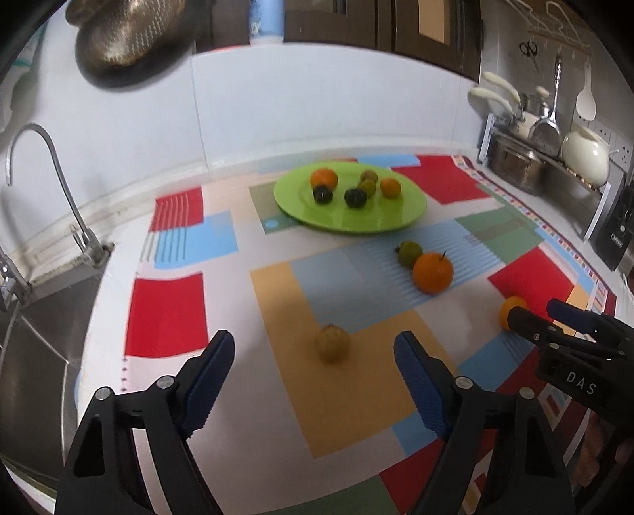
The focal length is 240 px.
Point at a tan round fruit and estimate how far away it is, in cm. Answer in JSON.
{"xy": [333, 340], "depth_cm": 16.4}
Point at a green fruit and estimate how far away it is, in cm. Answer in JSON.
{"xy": [408, 251], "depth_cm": 23.3}
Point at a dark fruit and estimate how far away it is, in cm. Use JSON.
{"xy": [355, 197], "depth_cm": 30.7}
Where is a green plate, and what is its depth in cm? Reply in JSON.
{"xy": [381, 213], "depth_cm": 31.2}
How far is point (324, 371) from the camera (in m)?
0.168
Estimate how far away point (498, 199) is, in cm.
38.7
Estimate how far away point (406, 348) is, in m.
0.096
